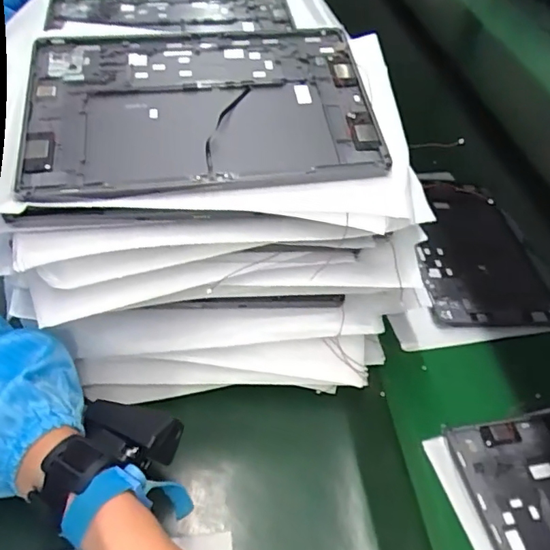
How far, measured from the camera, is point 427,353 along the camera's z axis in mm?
536

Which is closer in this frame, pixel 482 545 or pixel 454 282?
pixel 482 545

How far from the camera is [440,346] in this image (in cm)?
55.0

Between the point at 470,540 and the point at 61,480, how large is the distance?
1.013 ft

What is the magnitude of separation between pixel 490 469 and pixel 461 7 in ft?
4.496

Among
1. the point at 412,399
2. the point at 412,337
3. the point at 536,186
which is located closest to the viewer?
the point at 412,399

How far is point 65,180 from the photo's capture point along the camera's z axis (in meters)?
0.356

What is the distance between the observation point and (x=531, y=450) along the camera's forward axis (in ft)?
1.555

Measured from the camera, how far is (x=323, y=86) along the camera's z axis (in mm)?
427

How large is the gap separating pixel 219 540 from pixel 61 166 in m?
0.290

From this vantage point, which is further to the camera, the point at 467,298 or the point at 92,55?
the point at 467,298

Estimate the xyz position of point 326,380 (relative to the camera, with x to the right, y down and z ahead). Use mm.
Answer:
(44, 90, 450)

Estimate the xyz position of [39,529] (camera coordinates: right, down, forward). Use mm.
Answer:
(-184, 199, 416)

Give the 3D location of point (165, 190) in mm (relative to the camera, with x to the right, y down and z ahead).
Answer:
(-73, -57, 356)

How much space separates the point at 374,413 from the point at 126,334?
223 millimetres

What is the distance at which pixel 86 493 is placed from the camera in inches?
12.71

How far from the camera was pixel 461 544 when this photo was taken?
1.356ft

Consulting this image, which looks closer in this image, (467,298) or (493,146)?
(467,298)

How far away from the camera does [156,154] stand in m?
0.376

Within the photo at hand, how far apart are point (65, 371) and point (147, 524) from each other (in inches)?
5.29

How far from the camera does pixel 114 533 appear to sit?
305mm

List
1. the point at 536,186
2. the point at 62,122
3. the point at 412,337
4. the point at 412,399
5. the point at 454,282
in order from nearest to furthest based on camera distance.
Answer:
the point at 62,122
the point at 412,399
the point at 412,337
the point at 454,282
the point at 536,186

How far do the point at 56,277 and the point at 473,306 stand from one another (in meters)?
0.437
